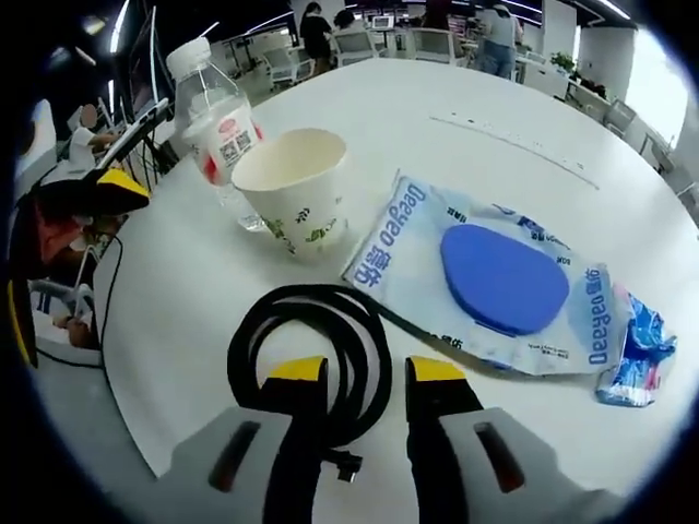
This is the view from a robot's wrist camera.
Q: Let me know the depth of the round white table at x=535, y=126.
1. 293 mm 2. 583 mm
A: 1.
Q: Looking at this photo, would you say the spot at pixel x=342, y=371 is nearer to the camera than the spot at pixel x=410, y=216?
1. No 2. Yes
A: 2.
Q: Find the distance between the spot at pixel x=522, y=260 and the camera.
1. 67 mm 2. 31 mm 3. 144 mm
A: 3.
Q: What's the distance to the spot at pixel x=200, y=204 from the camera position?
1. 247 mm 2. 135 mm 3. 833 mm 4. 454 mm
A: 1.
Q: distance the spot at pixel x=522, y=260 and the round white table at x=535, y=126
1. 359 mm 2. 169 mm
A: 1.
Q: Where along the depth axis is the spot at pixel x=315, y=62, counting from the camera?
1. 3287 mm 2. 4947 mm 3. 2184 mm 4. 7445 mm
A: 3.
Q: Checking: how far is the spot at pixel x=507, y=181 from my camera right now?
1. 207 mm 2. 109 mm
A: 1.
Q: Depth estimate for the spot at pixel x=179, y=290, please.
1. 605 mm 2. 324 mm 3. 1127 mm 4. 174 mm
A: 4.
